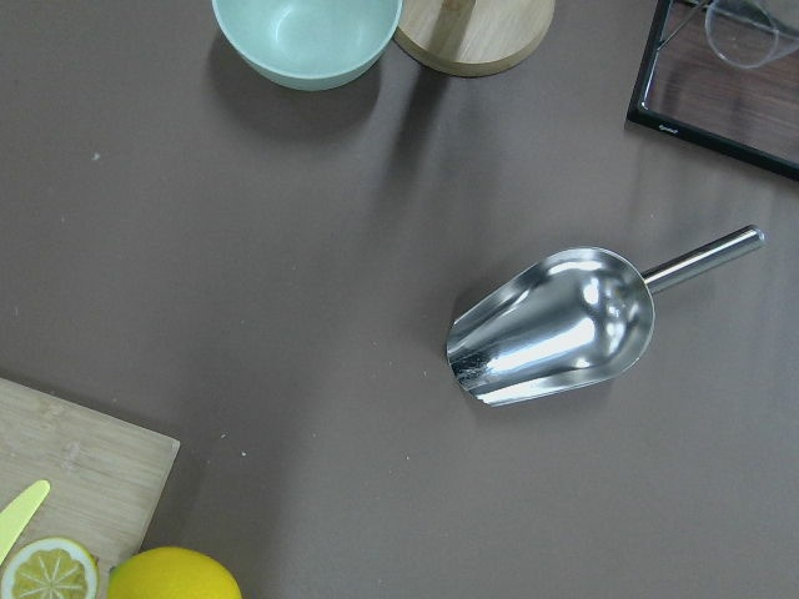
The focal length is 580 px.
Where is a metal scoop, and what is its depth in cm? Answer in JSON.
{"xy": [567, 325], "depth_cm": 42.5}
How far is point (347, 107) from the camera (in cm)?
46.0
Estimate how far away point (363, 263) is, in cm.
44.3
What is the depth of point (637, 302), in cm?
41.6
